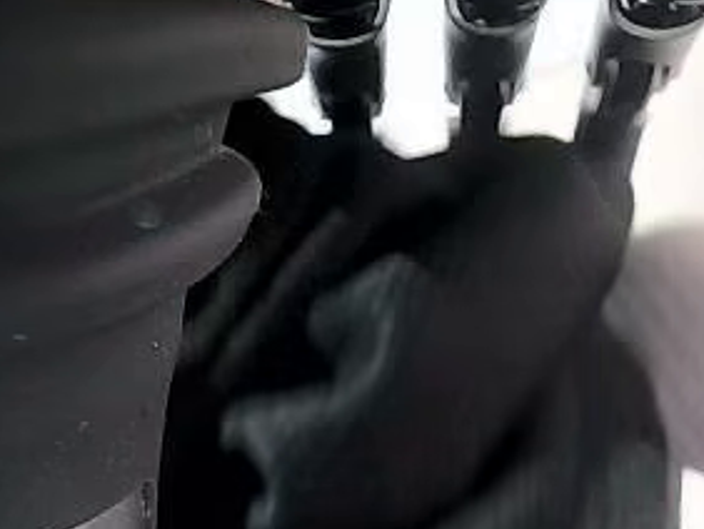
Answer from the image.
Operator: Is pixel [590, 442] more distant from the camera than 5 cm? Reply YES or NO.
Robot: YES
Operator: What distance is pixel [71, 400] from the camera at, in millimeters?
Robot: around 58 mm
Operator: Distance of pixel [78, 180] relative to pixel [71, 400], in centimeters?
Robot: around 1.6 cm
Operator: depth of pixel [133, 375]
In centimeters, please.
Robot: around 6.1 cm
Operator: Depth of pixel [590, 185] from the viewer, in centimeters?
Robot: around 13.7 cm
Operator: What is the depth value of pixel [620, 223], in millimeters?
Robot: around 150 mm
